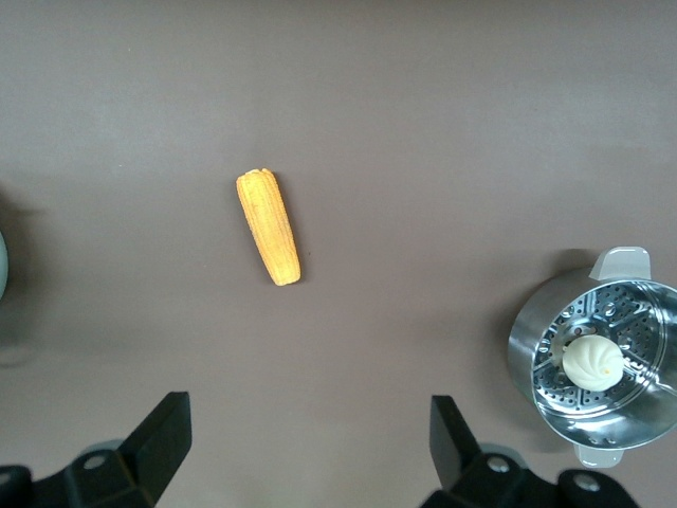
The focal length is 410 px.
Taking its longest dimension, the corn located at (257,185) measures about 15.3 centimetres.
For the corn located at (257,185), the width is 4.9 centimetres.
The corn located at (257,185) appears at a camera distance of 51.2 centimetres.
